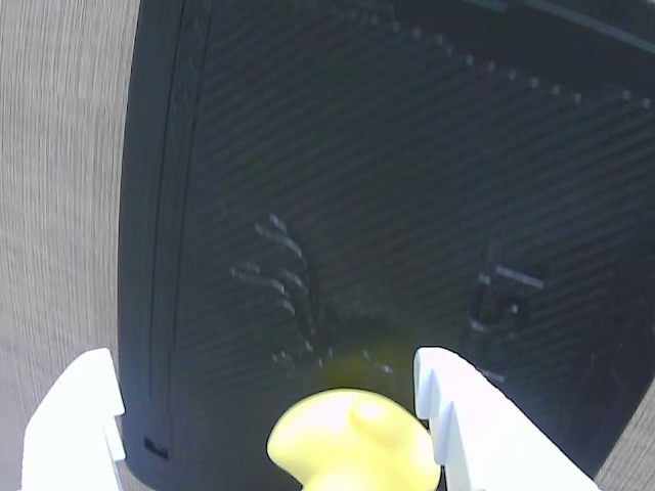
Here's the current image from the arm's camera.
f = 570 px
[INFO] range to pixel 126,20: 4.4 inches
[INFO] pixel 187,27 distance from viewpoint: 4.1 inches
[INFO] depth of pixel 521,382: 4.7 inches
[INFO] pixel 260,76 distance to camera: 4.2 inches
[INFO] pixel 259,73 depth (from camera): 4.2 inches
